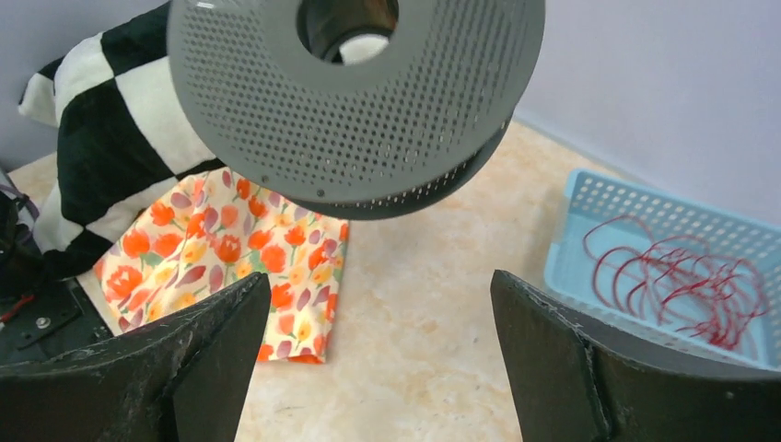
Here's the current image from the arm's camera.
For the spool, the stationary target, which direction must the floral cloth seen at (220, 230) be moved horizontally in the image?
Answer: right
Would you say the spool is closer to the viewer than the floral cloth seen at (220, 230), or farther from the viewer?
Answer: closer
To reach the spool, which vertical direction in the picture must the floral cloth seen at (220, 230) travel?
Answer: up
